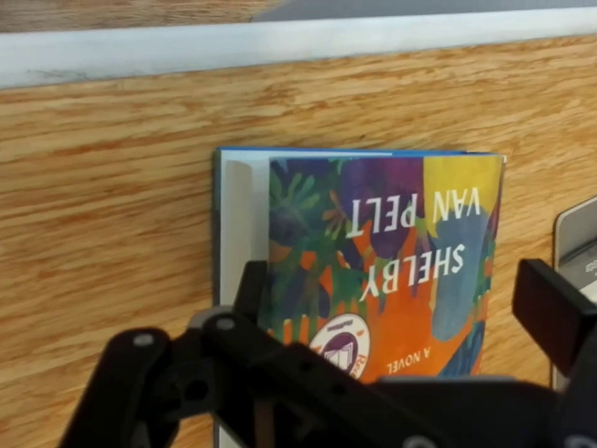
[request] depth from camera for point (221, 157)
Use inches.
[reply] 7.3 inches
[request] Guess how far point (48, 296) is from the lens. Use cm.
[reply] 17.1 centimetres
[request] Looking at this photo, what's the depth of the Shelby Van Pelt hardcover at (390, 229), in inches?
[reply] 7.4 inches
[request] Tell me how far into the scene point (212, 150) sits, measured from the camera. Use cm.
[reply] 19.2 centimetres
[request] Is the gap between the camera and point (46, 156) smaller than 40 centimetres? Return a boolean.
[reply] True
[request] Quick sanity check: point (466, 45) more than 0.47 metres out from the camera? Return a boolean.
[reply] False
